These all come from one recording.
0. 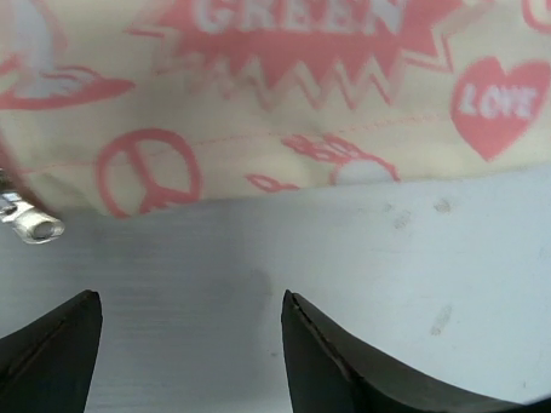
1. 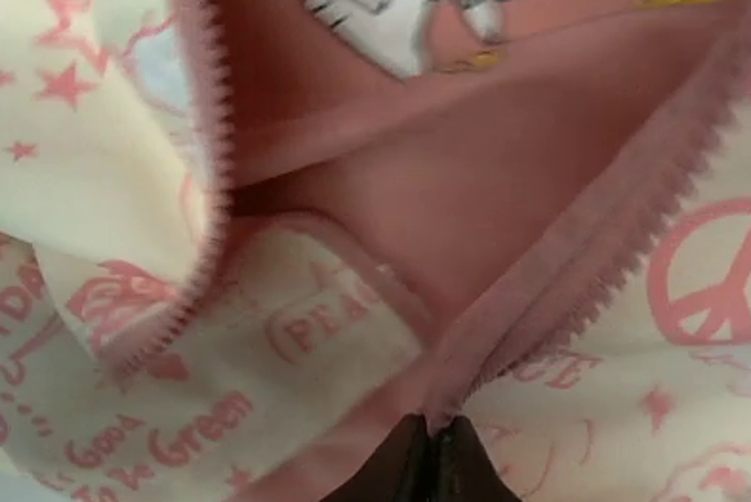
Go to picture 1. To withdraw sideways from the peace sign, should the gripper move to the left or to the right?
left
